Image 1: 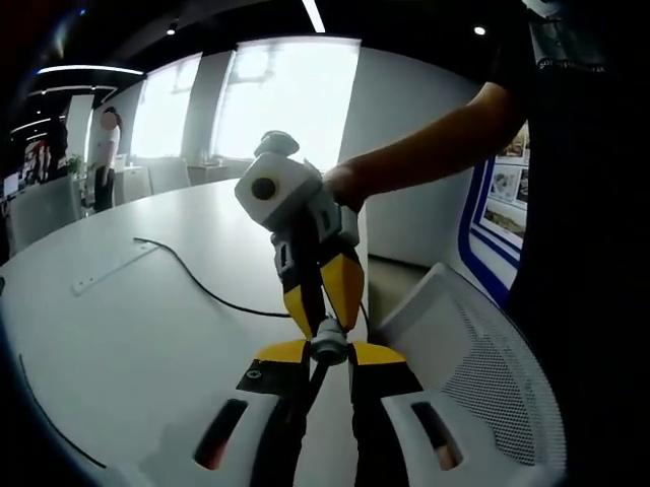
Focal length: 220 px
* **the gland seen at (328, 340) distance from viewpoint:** 11 centimeters
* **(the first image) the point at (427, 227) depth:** 228 centimeters
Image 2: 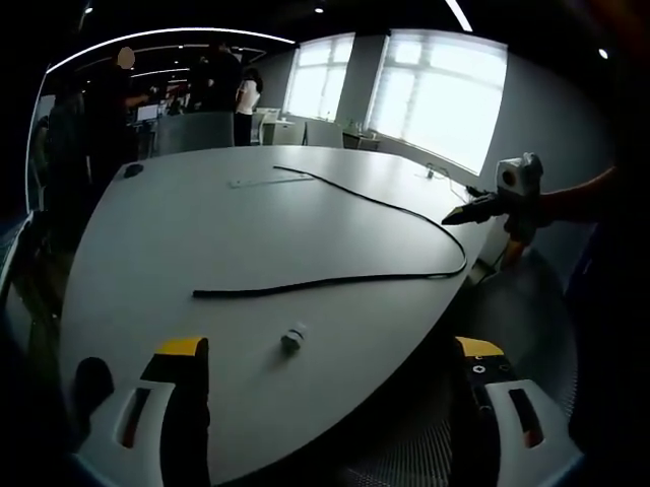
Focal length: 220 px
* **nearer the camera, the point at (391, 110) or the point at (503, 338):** the point at (503, 338)
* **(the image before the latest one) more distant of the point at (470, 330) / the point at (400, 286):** the point at (400, 286)
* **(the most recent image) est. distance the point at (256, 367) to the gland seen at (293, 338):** 5 centimeters
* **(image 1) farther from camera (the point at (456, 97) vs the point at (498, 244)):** the point at (456, 97)
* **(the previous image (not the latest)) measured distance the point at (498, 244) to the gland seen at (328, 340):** 188 centimeters
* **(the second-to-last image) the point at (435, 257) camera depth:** 238 centimeters
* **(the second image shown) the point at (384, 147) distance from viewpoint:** 271 centimeters
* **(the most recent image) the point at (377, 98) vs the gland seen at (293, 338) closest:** the gland seen at (293, 338)
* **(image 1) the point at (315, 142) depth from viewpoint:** 228 centimeters
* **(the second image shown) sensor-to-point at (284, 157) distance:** 94 centimeters
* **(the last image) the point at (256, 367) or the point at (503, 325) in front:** the point at (256, 367)
